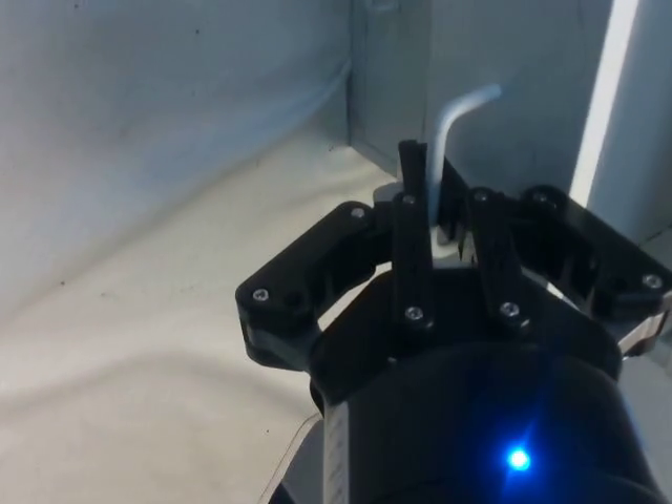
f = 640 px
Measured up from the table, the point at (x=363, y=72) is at 1.5 cm.
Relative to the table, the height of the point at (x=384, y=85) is 4.5 cm.
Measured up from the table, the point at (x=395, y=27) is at 5.8 cm.
